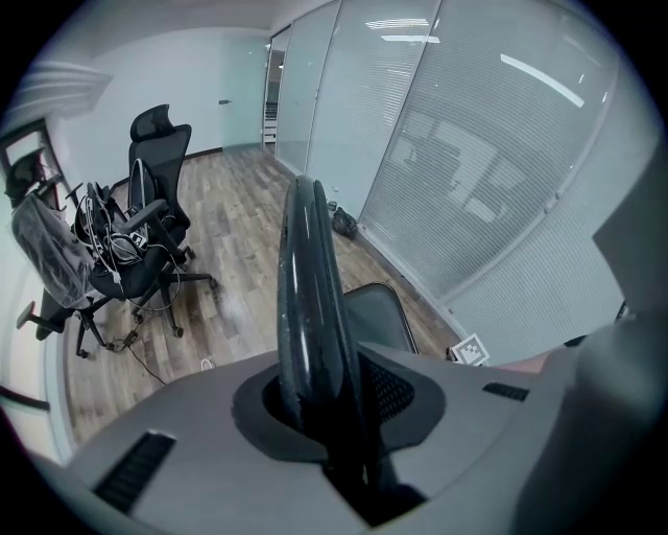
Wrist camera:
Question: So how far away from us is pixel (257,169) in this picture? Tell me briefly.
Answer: 2.10 meters.

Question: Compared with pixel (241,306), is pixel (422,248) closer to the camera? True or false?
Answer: False.

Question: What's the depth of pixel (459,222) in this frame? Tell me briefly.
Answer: Close to 0.88 meters.

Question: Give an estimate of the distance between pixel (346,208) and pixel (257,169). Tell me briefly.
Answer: About 1.65 meters apart.

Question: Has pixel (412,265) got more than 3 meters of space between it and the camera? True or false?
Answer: False.

